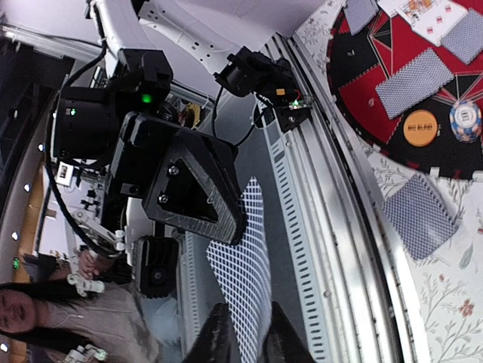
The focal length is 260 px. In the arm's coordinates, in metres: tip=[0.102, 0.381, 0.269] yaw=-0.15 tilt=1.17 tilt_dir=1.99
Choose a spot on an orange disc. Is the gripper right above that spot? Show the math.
Orange disc: at (421, 124)
Where the gripper would land: (419, 280)
Error right in the picture: about 0.057 m
Error up in the picture: about 0.185 m
Picture right, in the arm's axes = (cos(yaw), sin(yaw)) = (cos(-0.15), sin(-0.15)) = (0.989, -0.149)
Picture up, in the arm's axes = (-sin(yaw), cos(yaw)) = (0.149, 0.989)
Move = error right * picture right + error up * picture up = 0.057 * (0.989, -0.149) + 0.185 * (0.149, 0.989) = (0.084, 0.174) m
New position = tip + move = (0.102, 0.381) + (0.084, 0.174) = (0.186, 0.555) m
Length of the move = sqrt(0.084^2 + 0.174^2) = 0.193 m
Lined up (within 0.02 m)? 0.193 >= 0.02, so no
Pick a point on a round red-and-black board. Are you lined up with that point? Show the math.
Round red-and-black board: at (366, 58)
Where the gripper would land: (419, 280)
Error right in the picture: about 0.023 m, ignoring height (the point only appears left of the landing spot because of the viewpoint)
Error up in the picture: about 0.343 m
Picture right, in the arm's axes = (cos(yaw), sin(yaw)) = (cos(-0.15), sin(-0.15)) = (0.989, -0.149)
Picture up, in the arm's axes = (-sin(yaw), cos(yaw)) = (0.149, 0.989)
Move = error right * picture right + error up * picture up = 0.023 * (0.989, -0.149) + 0.343 * (0.149, 0.989) = (0.074, 0.336) m
New position = tip + move = (0.102, 0.381) + (0.074, 0.336) = (0.176, 0.717) m
Length of the move = sqrt(0.074^2 + 0.336^2) = 0.344 m
Lined up (within 0.02 m)? 0.344 >= 0.02, so no
